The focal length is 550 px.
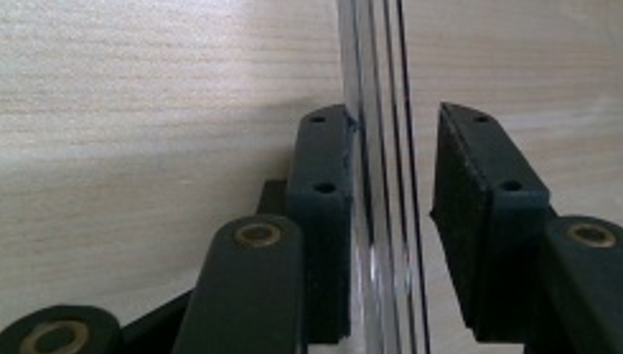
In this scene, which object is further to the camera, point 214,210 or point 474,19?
point 474,19

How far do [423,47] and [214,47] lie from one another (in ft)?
0.17

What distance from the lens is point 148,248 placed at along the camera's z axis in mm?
98

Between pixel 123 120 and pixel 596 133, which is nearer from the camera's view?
pixel 123 120

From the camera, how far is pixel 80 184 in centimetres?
9.3

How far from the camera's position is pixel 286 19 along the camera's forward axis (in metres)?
0.12

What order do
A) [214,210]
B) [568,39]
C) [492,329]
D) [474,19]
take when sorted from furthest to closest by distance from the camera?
[568,39] > [474,19] > [214,210] > [492,329]

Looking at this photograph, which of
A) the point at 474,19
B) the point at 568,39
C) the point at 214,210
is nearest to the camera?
the point at 214,210

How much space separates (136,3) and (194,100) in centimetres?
2.0

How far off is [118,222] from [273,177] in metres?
0.03

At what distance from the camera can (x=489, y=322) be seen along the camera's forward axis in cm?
8.2

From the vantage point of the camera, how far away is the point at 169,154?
0.10 metres

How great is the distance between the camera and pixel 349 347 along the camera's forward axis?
0.342 feet

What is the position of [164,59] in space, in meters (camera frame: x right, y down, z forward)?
(-0.026, -0.021, 0.102)

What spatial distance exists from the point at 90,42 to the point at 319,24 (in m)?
0.04

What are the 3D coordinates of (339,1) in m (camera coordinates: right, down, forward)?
(0.006, -0.036, 0.112)

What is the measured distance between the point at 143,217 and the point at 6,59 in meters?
0.03

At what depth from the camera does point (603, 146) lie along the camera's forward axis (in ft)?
0.58

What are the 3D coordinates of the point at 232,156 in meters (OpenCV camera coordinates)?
(-0.015, -0.004, 0.107)

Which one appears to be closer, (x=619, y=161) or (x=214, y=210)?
(x=214, y=210)

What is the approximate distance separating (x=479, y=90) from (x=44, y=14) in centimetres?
10.1

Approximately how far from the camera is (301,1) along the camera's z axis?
0.386ft

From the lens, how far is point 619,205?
176 mm
